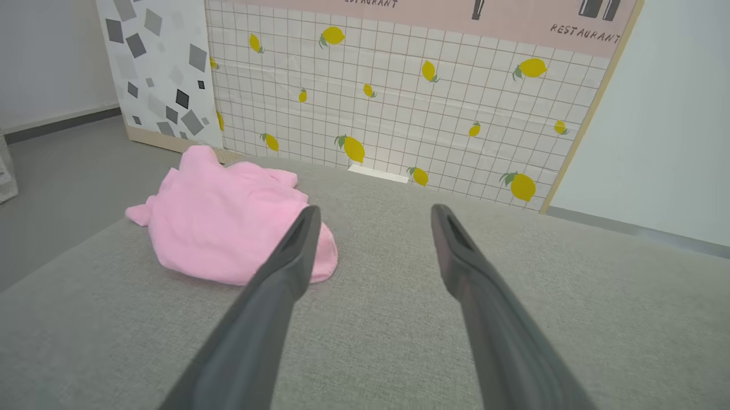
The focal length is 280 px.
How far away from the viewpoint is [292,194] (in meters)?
0.344

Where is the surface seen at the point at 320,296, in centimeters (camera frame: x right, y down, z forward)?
(-4.0, 9.6, 25.3)

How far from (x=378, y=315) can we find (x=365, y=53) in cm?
81.1

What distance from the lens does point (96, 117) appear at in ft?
4.802

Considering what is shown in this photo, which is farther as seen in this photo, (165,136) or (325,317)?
(165,136)

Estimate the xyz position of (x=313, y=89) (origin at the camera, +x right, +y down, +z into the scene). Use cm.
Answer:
(-17.1, -35.8, 94.7)

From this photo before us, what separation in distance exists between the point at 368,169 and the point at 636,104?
86.9 cm

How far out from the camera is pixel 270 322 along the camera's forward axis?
0.215 feet

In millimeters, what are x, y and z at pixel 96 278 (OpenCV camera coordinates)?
(-255, 82, 251)

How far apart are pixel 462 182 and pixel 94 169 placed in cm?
146.3

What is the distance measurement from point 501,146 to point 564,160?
7.44 inches

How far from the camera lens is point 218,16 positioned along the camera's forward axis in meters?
0.919

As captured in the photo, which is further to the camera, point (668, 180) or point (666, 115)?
point (668, 180)

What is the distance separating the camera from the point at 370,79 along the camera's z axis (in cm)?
88.0

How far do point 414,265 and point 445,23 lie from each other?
0.735 m

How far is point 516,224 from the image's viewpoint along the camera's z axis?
0.397 meters

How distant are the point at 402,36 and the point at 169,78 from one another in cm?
94.1

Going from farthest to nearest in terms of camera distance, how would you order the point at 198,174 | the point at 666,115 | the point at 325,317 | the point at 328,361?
the point at 666,115 → the point at 198,174 → the point at 325,317 → the point at 328,361

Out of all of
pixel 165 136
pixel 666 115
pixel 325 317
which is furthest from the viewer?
pixel 165 136

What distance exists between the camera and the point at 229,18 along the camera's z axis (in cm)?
91.1

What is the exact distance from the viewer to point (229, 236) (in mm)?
251

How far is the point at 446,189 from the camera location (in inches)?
38.01
